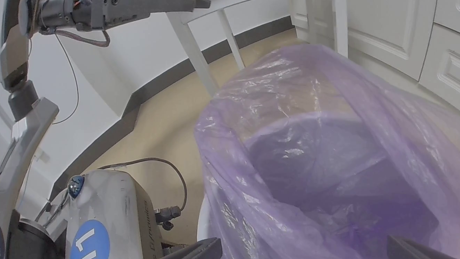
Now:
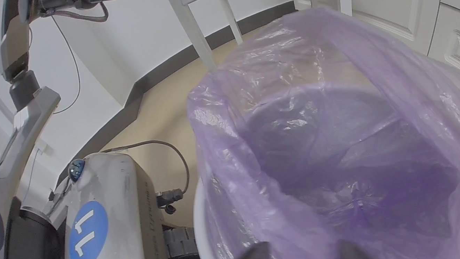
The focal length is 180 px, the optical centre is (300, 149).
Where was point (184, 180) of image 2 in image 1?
[181, 197]
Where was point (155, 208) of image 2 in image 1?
[154, 226]
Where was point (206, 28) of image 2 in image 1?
[203, 44]
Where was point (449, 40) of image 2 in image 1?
[441, 59]
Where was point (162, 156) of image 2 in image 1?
[159, 172]
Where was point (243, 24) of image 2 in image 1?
[240, 38]
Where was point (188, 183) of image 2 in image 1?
[185, 200]
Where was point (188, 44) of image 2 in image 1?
[185, 58]
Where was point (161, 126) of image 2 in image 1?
[158, 139]
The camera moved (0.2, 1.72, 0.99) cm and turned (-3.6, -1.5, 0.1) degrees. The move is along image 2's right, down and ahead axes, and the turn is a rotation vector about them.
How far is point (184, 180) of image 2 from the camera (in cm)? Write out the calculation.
Match in image 1: (181, 197)
Lens distortion: too large to triangulate
Depth ≈ 44.9 cm
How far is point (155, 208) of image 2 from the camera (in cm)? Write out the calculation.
Match in image 1: (154, 226)
Lens distortion: too large to triangulate
Depth ≈ 23.1 cm
